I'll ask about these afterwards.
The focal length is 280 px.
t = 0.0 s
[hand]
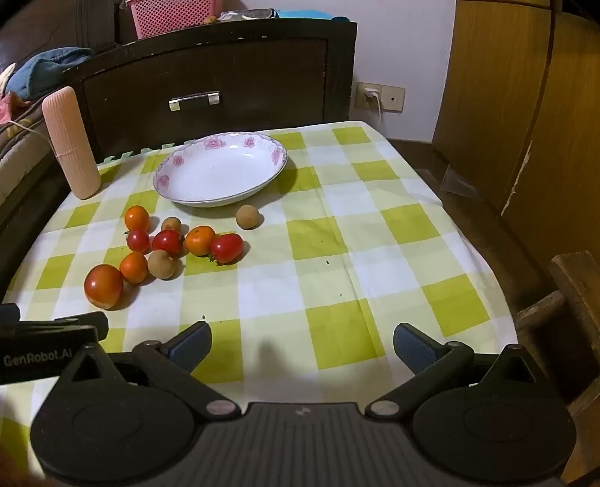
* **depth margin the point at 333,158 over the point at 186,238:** 13 cm
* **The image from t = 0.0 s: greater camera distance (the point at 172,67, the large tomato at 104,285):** the point at 172,67
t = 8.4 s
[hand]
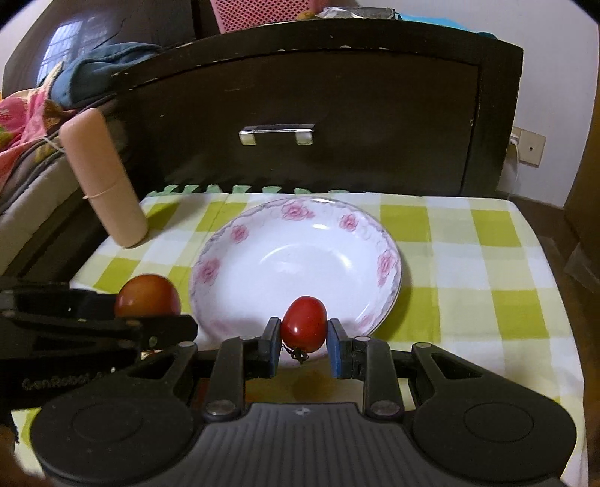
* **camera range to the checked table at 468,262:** 24 cm
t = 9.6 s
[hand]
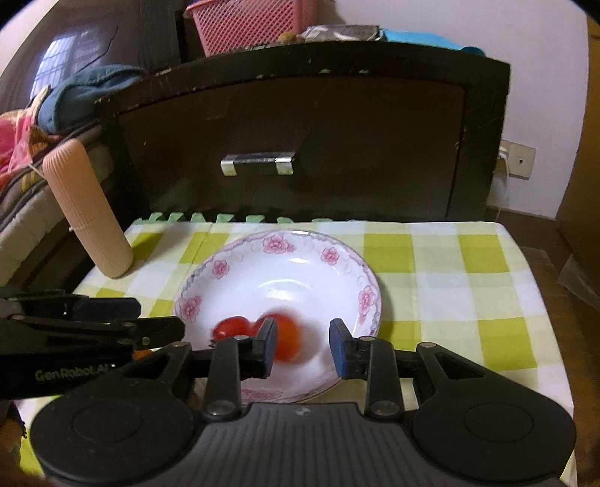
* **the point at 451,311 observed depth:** 23 cm
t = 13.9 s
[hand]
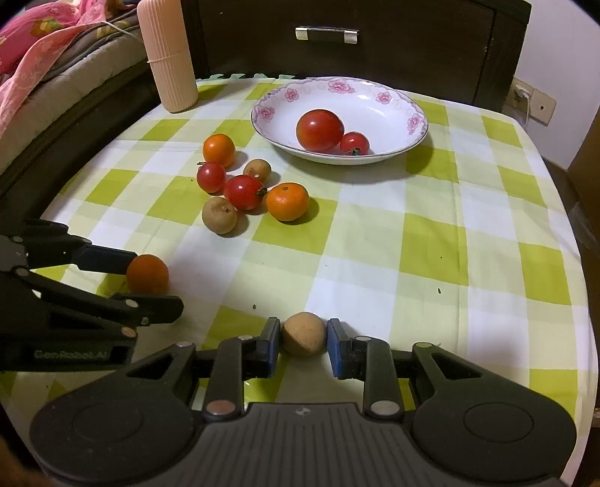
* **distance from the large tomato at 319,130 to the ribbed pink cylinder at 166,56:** 24 cm
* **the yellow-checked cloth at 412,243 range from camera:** 20 cm
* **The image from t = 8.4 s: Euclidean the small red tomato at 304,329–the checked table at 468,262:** 20 cm
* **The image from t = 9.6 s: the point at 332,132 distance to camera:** 27 cm
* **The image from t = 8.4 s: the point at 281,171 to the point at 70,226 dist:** 33 cm
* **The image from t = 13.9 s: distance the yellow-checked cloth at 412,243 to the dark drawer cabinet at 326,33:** 32 cm
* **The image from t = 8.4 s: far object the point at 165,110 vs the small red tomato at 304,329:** the point at 165,110
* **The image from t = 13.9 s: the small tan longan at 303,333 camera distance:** 13 cm
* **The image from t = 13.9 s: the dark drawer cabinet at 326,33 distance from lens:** 29 cm
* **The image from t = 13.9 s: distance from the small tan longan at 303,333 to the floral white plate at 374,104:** 29 cm
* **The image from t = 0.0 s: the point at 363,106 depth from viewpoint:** 81 cm
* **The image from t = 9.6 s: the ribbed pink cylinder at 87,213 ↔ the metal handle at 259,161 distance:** 21 cm
